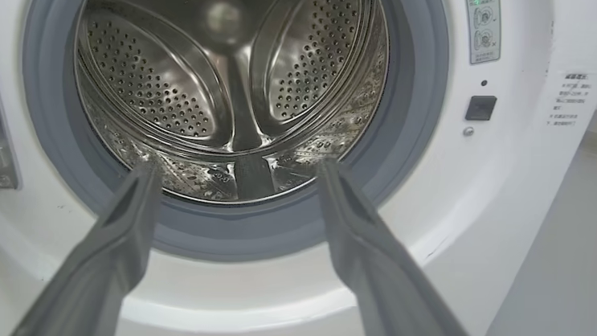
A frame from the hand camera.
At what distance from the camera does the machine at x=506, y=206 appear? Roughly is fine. 16 inches or so.
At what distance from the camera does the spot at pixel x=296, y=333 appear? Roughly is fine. 18 inches or so.
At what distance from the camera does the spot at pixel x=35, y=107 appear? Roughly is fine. 11 inches or so.
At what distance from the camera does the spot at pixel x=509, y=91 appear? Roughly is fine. 14 inches or so.
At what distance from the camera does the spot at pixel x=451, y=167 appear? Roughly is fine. 16 inches or so.
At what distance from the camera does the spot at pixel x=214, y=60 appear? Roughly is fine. 27 inches or so.
